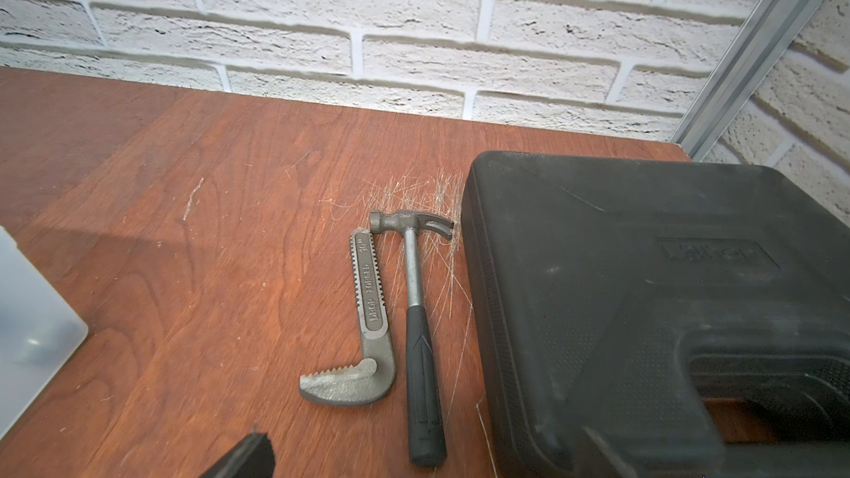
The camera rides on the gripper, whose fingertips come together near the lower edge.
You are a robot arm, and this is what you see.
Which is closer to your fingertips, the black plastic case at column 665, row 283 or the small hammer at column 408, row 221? the black plastic case
